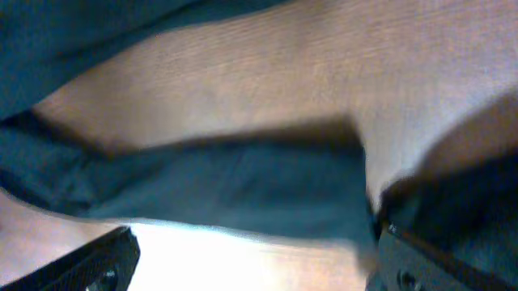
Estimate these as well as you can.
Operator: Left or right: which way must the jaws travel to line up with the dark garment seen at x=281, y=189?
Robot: Right.
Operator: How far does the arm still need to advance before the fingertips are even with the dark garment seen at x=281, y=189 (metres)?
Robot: 0.109 metres.
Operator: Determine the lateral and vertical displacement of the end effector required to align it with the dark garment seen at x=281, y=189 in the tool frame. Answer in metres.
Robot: 0.020 metres right; 0.052 metres down.
